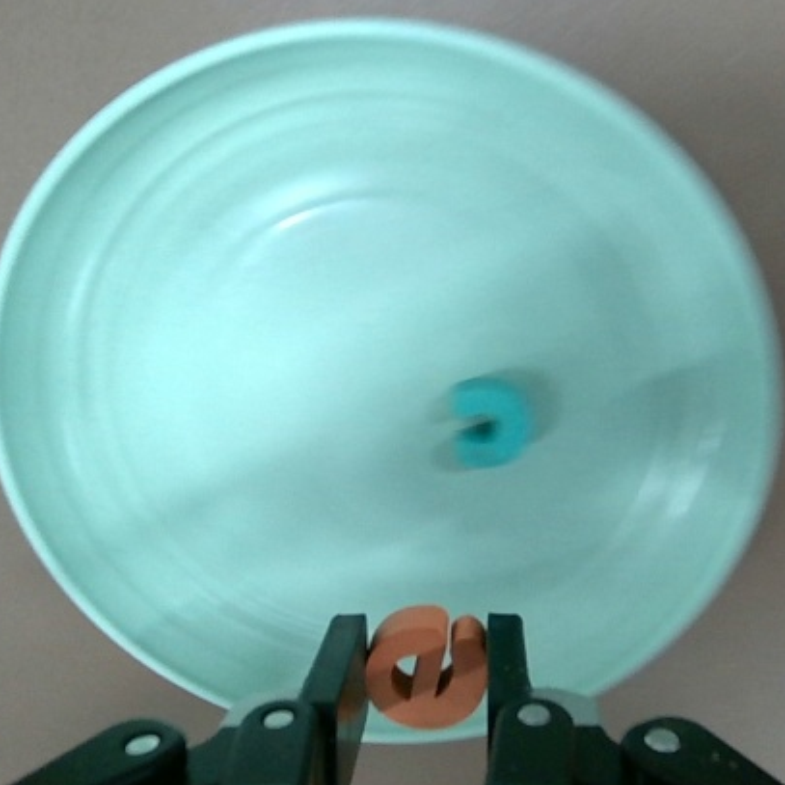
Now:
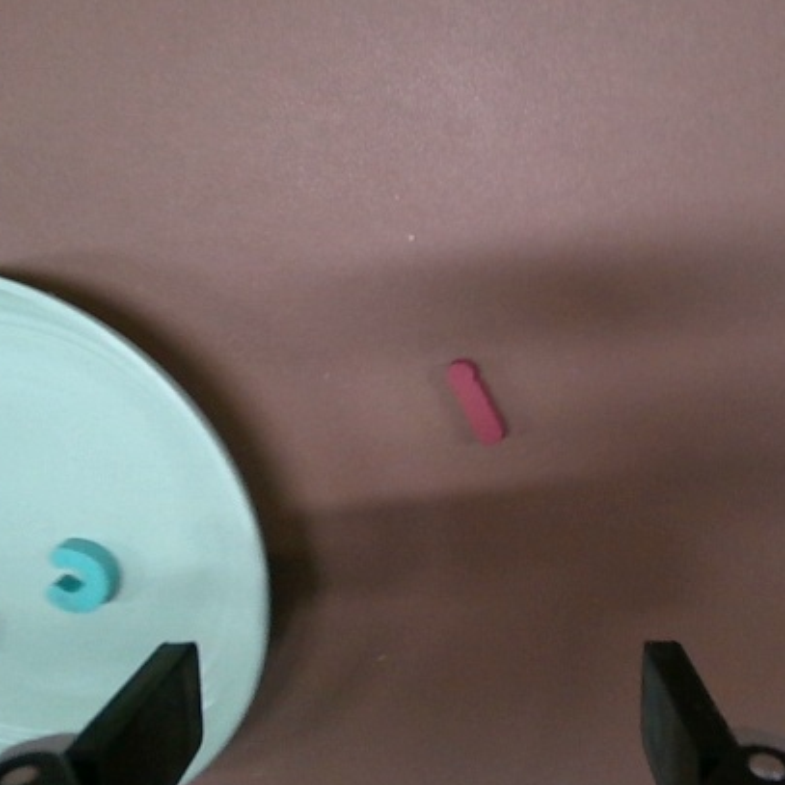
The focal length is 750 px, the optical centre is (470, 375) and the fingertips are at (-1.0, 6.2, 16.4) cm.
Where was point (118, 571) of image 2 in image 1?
[541, 399]
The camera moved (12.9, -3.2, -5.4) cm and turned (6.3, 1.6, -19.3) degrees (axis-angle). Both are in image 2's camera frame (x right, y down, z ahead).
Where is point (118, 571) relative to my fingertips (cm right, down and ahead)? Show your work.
Match in image 1: (541, 399)
Lens distortion: small
Corrected for the turn = (541, 399) rotated by (-6.3, -1.6, 19.3) degrees = (495, 499)
Disparity in x = 495 - 118 = 377 px
Pixels from centre = 495 - 470 = 25 px
Depth = (focal length · move right - pixels from centre · move ahead) / disparity = (750 · 12.9 - 25 · (-5.4)) / 377 = (9675 - (-135)) / 377 = 9810 / 377 = 26.0 cm
Right of the camera = (x - centre x) · depth / focal length = (118 - 470) · 26.0 / 750 = -12.2 cm
Down from the camera = (y - centre y) · depth / focal length = (571 - 375) · 26.0 / 750 = 6.8 cm
From the fingertips = (right, down, depth) - fingertips = (-12.2, 6.8, 26.0) - (-1.0, 6.2, 16.4) = (-11.2, 0.6, 9.6) cm
Between the fingers? no
